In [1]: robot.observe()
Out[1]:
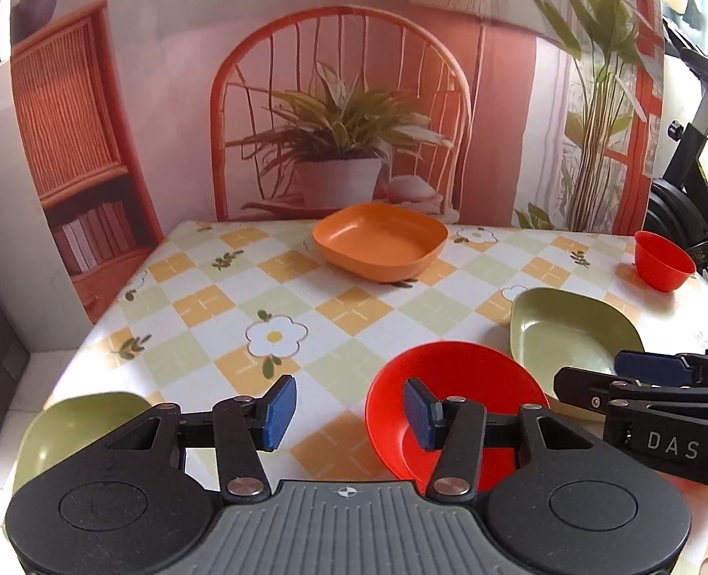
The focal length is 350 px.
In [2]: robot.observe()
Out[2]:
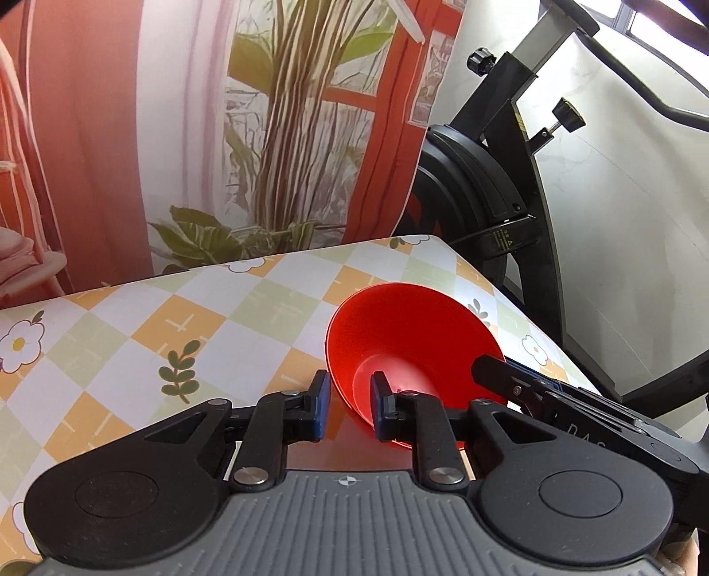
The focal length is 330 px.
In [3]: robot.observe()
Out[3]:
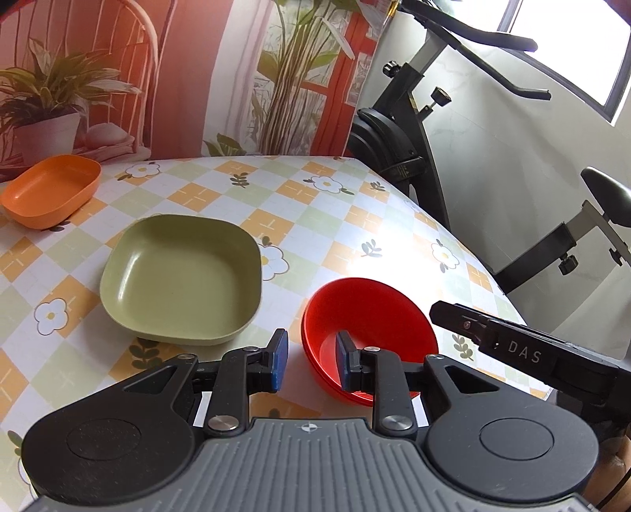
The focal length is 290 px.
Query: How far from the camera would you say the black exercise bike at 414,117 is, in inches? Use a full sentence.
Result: In this image, the depth of the black exercise bike at 414,117 is roughly 27.8 in.
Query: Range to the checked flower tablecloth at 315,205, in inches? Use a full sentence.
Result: The checked flower tablecloth at 315,205 sits 17.4 in from the camera.
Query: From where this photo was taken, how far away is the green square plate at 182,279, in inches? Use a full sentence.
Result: Relative to the camera, the green square plate at 182,279 sits at a depth of 10.8 in.
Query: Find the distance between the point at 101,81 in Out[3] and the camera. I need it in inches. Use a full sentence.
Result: Along the camera's viewing axis, the point at 101,81 in Out[3] is 13.5 in out.
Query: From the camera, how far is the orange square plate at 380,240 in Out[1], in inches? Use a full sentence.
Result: In camera coordinates, the orange square plate at 380,240 in Out[1] has a depth of 17.8 in.
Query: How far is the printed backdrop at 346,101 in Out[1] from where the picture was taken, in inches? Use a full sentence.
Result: Looking through the camera, the printed backdrop at 346,101 in Out[1] is about 19.0 in away.
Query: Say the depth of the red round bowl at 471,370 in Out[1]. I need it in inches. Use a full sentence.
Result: The camera sees the red round bowl at 471,370 in Out[1] at a depth of 8.8 in.
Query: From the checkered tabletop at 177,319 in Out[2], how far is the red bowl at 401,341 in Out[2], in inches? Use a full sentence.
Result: The segment joining the checkered tabletop at 177,319 in Out[2] and the red bowl at 401,341 in Out[2] has a length of 6.8 in.
